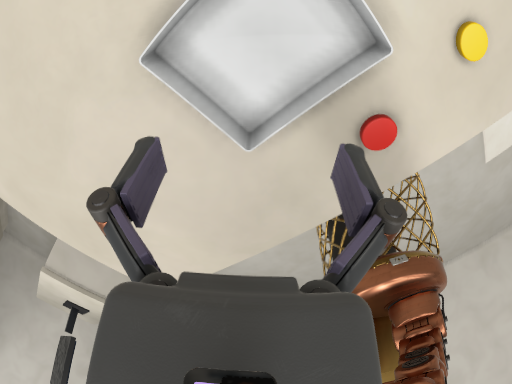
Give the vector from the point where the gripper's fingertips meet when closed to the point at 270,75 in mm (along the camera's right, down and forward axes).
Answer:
(22, -125, 153)

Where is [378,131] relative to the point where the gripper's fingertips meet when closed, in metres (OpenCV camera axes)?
(0.182, -0.068, 0.192)

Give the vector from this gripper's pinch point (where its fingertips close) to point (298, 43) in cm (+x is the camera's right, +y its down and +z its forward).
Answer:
(5.4, -15.5, 12.1)

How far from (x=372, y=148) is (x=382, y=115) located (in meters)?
0.055

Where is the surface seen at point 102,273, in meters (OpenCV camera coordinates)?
(-0.989, 0.525, 1.342)

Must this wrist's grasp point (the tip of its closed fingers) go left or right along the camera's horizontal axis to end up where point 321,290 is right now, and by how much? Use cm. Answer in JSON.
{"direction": "right", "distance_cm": 2.3}

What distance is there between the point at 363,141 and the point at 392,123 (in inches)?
2.06

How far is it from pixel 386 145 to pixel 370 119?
0.177 ft

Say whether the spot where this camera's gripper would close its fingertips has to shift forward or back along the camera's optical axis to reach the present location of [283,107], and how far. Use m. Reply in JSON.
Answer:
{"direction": "forward", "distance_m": 0.181}

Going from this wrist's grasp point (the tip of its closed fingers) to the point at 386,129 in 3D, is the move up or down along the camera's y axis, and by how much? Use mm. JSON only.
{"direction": "up", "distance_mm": 71}

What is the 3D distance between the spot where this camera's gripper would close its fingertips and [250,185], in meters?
0.294

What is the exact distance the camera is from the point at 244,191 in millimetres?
440

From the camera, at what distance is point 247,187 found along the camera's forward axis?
1.419ft

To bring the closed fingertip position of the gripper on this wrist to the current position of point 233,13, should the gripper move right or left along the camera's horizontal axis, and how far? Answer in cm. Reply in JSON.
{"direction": "left", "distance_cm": 2.1}

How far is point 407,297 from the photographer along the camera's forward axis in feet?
1.750

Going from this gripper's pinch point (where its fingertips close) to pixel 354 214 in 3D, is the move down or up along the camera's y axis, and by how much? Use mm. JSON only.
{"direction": "down", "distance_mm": 30}

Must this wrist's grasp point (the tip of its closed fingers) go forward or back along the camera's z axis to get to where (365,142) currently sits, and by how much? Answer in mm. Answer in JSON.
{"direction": "forward", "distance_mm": 207}

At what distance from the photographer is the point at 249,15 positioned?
0.233 m

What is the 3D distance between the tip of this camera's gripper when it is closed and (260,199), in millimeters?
321

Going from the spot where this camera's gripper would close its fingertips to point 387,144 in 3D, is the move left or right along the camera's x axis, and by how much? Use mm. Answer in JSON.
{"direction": "right", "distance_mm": 205}
